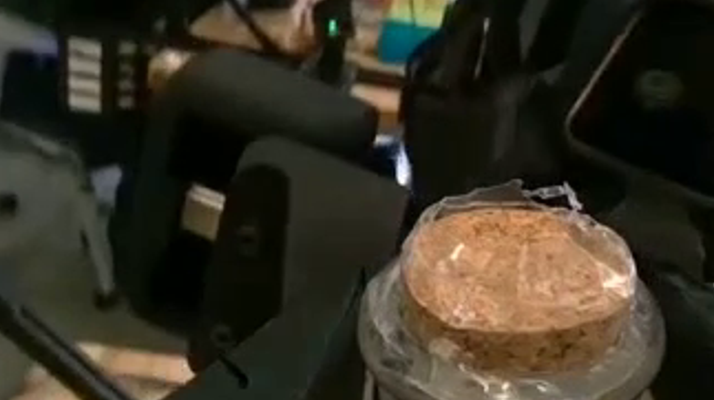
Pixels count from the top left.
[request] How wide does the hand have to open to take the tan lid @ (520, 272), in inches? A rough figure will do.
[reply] Roughly 1 in
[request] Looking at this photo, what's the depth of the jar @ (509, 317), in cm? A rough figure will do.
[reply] Roughly 8 cm
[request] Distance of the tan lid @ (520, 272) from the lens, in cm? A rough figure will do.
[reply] Roughly 9 cm
